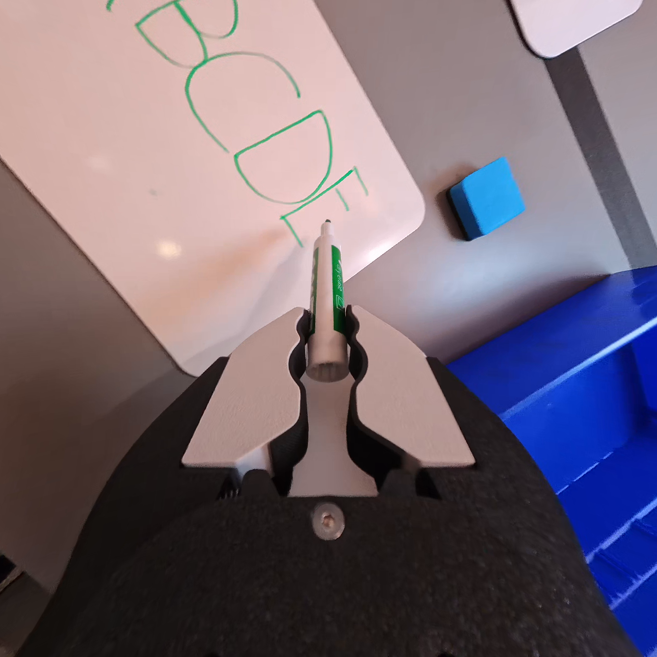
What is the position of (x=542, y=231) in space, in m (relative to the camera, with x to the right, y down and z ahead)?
(0.208, -0.094, 0.268)

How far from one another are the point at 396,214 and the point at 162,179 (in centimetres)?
17.3

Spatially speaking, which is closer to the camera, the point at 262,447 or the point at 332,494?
the point at 262,447

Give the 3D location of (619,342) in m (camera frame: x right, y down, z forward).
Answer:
(0.166, 0.008, 0.157)

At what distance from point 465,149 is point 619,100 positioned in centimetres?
19.7

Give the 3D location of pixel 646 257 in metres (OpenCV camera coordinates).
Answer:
(0.353, -0.079, 0.306)

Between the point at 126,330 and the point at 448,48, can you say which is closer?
the point at 126,330

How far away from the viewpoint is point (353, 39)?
0.211 m

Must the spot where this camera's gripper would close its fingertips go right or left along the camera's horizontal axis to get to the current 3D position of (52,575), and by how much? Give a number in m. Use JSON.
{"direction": "left", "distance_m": 0.183}

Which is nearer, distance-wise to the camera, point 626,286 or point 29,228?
point 29,228

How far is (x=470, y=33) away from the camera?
0.235m

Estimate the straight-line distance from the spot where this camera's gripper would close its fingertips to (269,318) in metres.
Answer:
0.077

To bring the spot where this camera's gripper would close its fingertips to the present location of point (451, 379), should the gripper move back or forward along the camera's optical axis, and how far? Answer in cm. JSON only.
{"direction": "back", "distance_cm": 5.8}

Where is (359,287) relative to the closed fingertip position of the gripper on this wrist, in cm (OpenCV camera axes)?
(2.5, -2.5, 8.0)

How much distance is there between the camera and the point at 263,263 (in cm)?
20.4

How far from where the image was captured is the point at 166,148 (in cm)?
18.4

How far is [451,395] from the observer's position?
8.0 cm

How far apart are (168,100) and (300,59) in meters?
0.098

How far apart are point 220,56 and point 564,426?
1.447 feet

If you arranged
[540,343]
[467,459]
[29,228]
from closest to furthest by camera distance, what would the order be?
[467,459] → [29,228] → [540,343]

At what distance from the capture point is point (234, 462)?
0.063m

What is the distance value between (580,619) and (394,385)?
0.173 ft

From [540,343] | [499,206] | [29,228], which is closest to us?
[29,228]

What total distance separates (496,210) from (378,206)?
0.099m

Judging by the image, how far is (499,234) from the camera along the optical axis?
0.255 meters

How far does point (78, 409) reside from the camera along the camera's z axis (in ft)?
0.594

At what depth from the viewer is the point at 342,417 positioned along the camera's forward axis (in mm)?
228
